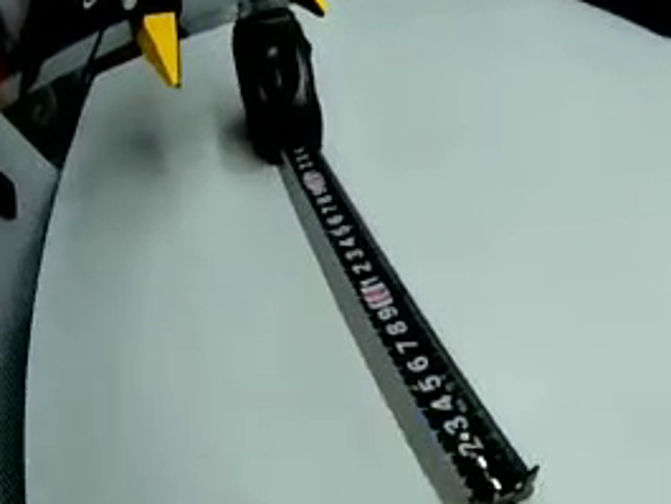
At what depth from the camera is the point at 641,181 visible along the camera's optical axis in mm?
271

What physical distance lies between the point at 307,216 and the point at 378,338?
0.097 m

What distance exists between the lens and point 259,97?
32.6 cm

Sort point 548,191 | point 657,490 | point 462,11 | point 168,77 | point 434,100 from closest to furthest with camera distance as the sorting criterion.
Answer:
point 657,490 → point 548,191 → point 168,77 → point 434,100 → point 462,11

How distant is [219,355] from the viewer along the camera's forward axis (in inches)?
9.34

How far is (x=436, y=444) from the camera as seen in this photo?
0.568ft

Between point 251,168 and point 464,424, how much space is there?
230 millimetres

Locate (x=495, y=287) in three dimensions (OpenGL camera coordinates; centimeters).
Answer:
(7.2, -1.6, -23.4)

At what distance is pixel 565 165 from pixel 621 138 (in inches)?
2.20

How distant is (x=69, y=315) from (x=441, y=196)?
0.222m

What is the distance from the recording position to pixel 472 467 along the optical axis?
16.3 centimetres

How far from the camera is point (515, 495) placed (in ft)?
0.510

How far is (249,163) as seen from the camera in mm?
353

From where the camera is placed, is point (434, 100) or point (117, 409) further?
point (434, 100)

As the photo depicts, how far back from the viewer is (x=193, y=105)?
446mm

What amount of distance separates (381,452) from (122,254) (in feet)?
0.665

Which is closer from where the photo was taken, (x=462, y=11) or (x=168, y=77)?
(x=168, y=77)

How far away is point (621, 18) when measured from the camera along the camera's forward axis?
1.555 feet

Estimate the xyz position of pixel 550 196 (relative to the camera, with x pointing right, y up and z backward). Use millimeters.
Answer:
(115, 31, -273)

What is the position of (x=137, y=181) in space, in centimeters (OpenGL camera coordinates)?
(-14.6, 5.1, -37.1)

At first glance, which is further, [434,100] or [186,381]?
[434,100]

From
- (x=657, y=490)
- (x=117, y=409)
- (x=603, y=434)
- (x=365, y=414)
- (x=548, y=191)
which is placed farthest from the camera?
(x=548, y=191)

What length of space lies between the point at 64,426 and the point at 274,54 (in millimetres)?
232
